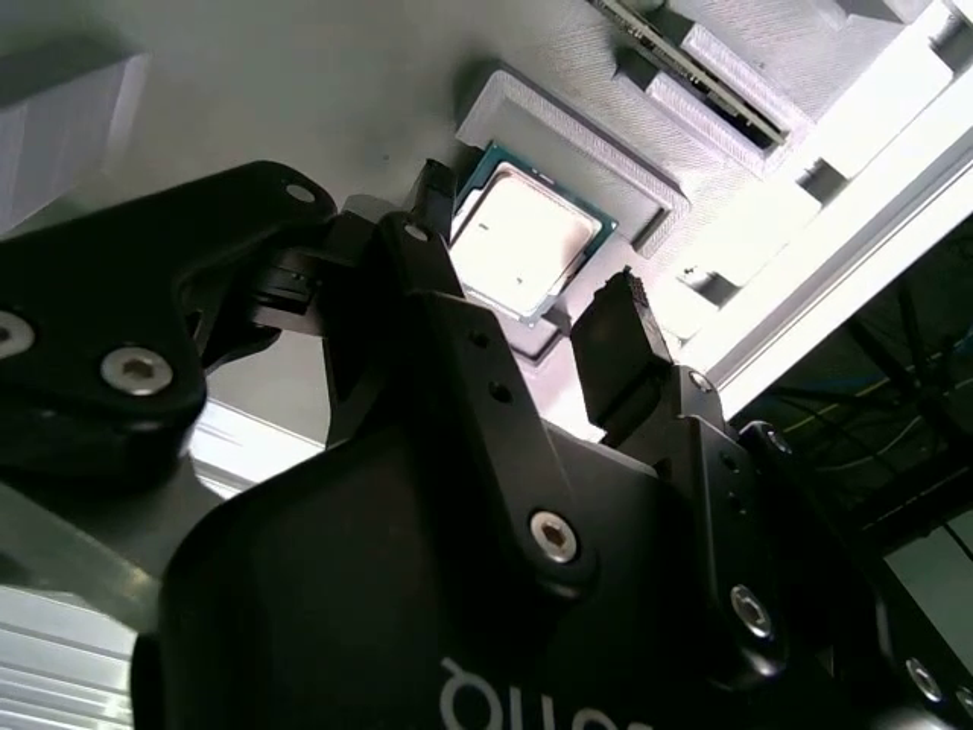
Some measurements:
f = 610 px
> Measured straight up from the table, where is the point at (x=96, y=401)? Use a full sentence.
Measured up from the table, the point at (x=96, y=401) is at 107 millimetres.
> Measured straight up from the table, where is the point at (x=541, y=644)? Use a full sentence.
The point at (x=541, y=644) is 120 millimetres above the table.
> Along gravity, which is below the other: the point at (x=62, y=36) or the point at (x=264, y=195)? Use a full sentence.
Of the point at (x=62, y=36) and the point at (x=264, y=195), the point at (x=62, y=36) is lower.
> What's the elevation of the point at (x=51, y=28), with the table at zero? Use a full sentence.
The point at (x=51, y=28) is 0 millimetres above the table.
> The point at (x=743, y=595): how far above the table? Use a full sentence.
The point at (x=743, y=595) is 112 millimetres above the table.
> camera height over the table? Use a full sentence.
The lens's height over the table is 153 millimetres.
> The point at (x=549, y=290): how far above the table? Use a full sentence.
Measured up from the table, the point at (x=549, y=290) is at 17 millimetres.
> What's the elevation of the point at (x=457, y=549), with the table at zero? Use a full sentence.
The point at (x=457, y=549) is 110 millimetres above the table.
